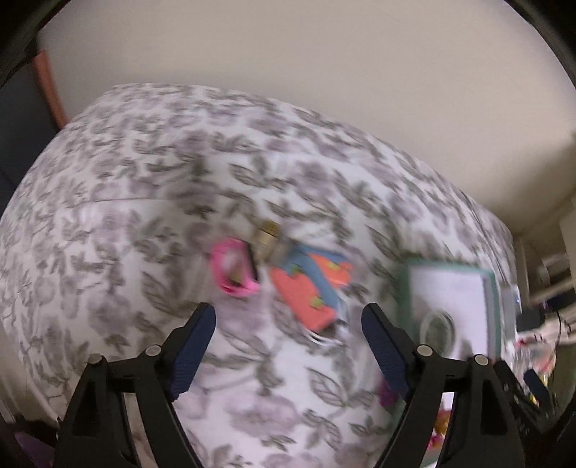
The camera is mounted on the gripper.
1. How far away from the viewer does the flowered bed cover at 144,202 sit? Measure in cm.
about 25.4 centimetres
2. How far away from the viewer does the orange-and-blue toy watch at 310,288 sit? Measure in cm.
about 20.0 centimetres
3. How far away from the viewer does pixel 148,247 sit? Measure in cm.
about 23.3 centimetres
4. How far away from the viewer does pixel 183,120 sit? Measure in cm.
about 33.1 centimetres
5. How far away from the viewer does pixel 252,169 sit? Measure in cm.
about 29.8 centimetres
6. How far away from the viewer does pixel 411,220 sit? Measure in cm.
about 30.5 centimetres
